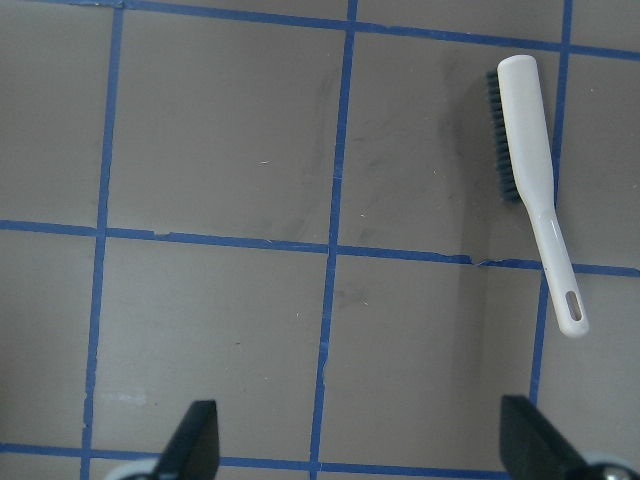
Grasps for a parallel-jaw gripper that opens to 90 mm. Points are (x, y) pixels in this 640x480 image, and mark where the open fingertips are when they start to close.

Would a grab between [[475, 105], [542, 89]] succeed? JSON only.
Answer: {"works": false, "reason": "off_balance"}

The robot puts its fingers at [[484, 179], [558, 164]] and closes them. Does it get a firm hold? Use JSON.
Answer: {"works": true}

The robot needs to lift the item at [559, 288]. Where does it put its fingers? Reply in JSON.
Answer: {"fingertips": [[499, 220], [560, 168]]}

